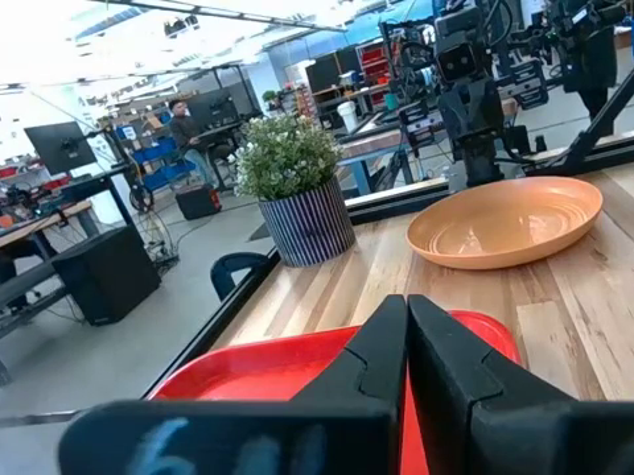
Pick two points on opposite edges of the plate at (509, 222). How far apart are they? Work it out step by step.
Real span: about 23.9 cm
Edge pixels: (410, 245), (602, 202)
Apparent span = sqrt((602 - 410)^2 + (245 - 202)^2) = 197 px
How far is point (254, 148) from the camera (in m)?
0.622
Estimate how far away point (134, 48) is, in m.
4.728
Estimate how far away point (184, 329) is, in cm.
260.1
